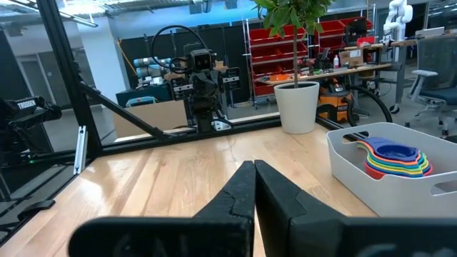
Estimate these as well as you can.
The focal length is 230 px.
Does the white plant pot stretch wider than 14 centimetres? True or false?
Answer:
False.
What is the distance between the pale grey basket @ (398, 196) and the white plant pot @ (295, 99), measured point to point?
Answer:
About 39.2 centimetres.
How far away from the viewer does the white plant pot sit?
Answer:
About 64.2 centimetres.
